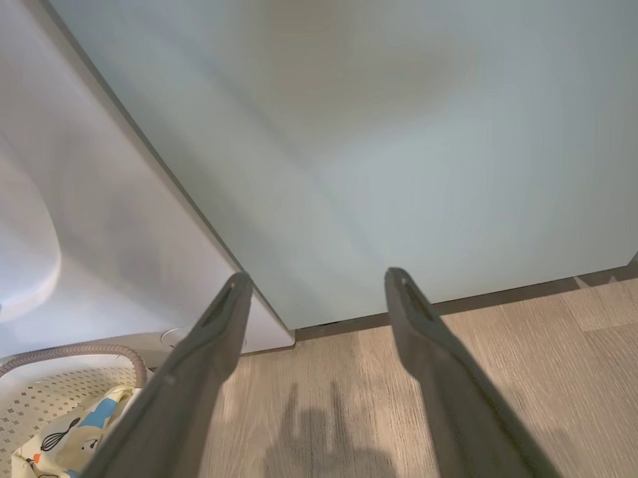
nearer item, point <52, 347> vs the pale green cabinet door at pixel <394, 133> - the pale green cabinet door at pixel <394, 133>
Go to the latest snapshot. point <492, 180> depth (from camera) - 25.8 cm
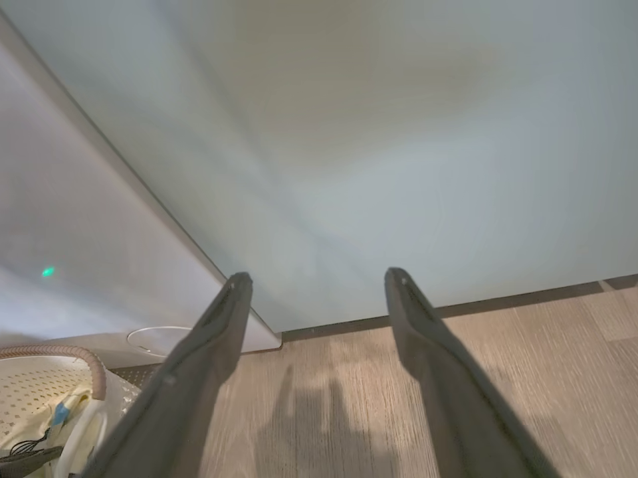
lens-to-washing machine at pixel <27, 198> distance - 19.4 cm
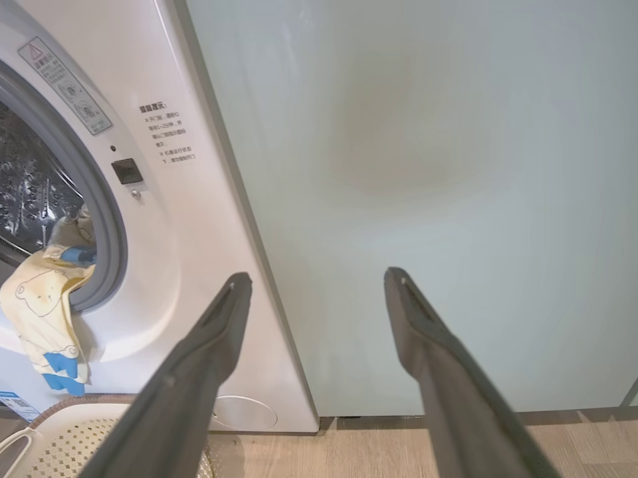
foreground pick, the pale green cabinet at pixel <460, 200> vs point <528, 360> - the pale green cabinet at pixel <460, 200>
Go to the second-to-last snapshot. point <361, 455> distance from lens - 35.7 cm
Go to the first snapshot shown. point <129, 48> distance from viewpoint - 16.7 cm
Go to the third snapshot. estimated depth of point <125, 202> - 32.0 cm
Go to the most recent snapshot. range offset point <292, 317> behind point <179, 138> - 10.8 cm
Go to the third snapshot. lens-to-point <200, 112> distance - 24.5 cm
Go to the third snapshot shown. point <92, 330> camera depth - 44.4 cm
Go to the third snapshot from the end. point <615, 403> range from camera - 36.5 cm
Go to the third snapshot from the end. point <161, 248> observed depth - 29.2 cm
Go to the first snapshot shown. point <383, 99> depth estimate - 20.0 cm
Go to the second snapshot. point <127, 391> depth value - 36.6 cm
